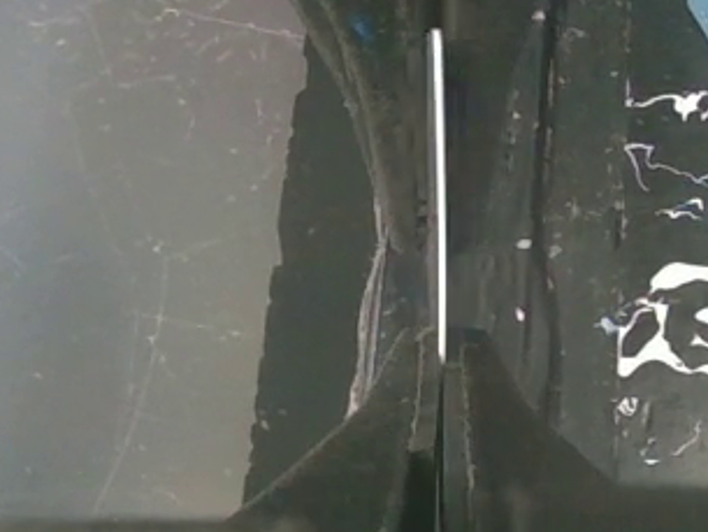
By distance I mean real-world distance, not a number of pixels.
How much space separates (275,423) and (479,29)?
0.972ft

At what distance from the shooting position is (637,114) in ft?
1.180

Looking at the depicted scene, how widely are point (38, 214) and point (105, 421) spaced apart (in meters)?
0.128

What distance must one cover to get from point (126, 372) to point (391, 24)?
0.364 m

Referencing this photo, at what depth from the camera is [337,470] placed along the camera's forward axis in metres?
0.092

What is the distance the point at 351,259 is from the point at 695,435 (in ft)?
0.517

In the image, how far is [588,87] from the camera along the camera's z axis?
14.81 inches

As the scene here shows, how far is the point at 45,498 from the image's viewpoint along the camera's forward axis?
1.571 feet

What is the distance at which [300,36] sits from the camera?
1.526 ft

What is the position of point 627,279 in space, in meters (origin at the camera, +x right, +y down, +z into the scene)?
(0.097, 0.005, 0.346)

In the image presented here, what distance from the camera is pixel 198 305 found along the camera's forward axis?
45.7 centimetres

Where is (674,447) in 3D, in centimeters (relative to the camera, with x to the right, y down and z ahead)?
(10.5, 5.9, 32.2)

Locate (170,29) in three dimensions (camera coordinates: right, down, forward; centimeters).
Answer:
(-9.2, -12.1, 52.0)

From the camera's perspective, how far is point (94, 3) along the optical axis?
1.846 feet

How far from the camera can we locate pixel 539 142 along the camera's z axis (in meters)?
0.385

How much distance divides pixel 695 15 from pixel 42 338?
1.118ft

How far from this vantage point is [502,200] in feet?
1.269
